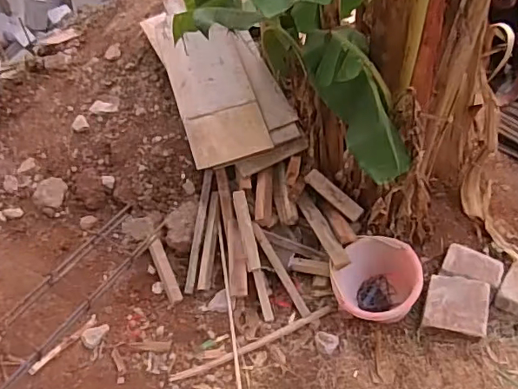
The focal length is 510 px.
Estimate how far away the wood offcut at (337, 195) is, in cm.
191.0
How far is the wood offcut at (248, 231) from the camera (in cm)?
189.9
